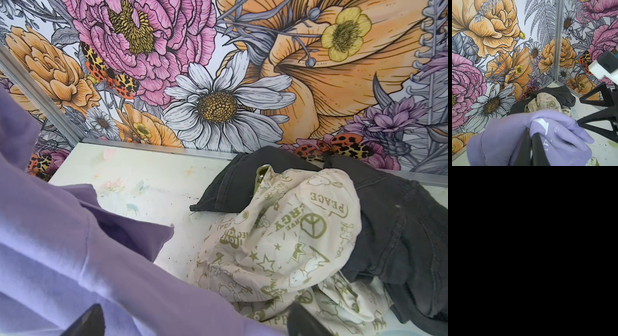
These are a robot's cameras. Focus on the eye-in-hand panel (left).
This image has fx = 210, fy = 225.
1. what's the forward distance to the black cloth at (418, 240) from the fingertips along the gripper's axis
13.8 cm
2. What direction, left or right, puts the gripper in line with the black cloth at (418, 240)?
Right
